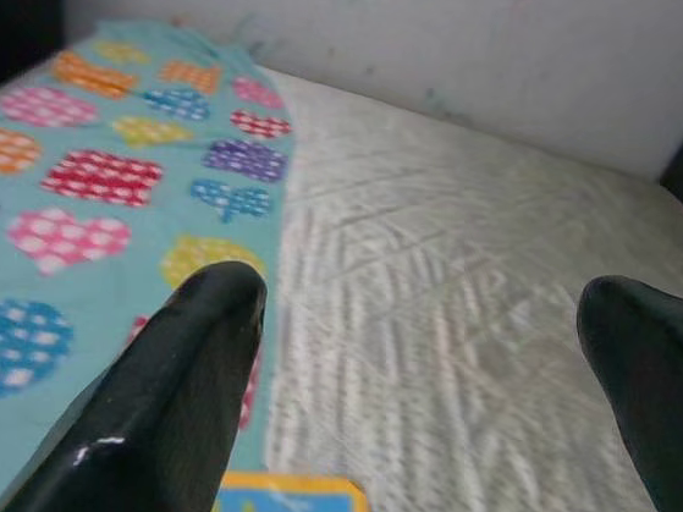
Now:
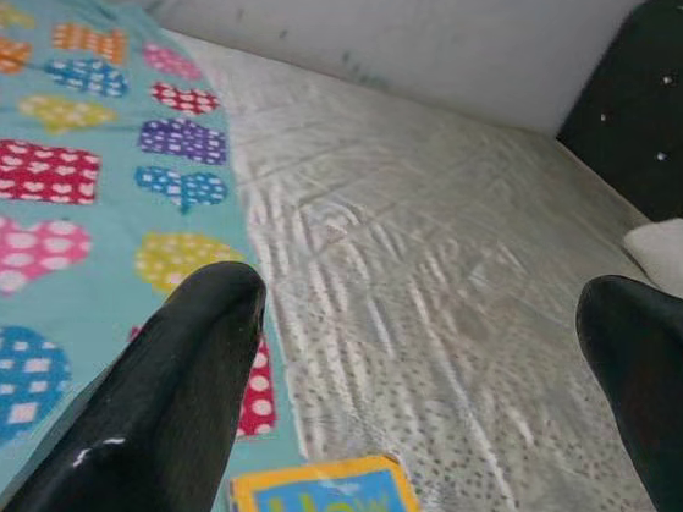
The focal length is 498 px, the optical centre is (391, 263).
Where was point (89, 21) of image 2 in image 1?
[196, 59]
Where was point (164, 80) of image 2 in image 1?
[245, 108]
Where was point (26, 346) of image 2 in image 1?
[42, 320]
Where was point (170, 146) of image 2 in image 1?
[232, 163]
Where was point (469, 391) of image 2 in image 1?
[472, 430]
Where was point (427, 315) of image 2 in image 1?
[445, 345]
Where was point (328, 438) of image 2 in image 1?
[297, 451]
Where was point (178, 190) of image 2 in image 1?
[226, 201]
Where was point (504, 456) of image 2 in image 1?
[494, 508]
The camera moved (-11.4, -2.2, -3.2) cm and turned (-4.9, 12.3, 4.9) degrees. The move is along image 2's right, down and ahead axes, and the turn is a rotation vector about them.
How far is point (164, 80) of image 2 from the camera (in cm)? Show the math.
Match in image 1: (245, 108)
Lens distortion: small
Corrected for the turn = (245, 108) rotated by (4.9, -12.3, -4.9) degrees = (95, 62)
Shift in x = 95 - 164 = -69 px
Pixels from centre = 95 - 391 = -296 px
Depth = (focal length * move right - pixels from centre * move ahead) / shift = (498 * (-11.4) - (-296) * (-3.2)) / (-69) = (-5677.2 - 947.2) / (-69) = -6624.4 / (-69) = 96.0 cm
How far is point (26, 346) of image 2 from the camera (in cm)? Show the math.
Match in image 1: (42, 320)
Lens distortion: small
Corrected for the turn = (42, 320) rotated by (4.9, -12.3, -4.9) degrees = (-138, 325)
Shift in x = -138 - 26 = -164 px
Pixels from centre = -138 - 391 = -529 px
Depth = (focal length * move right - pixels from centre * move ahead) / shift = (498 * (-11.4) - (-529) * (-3.2)) / (-164) = (-5677.2 - 1692.8) / (-164) = -7370 / (-164) = 44.9 cm
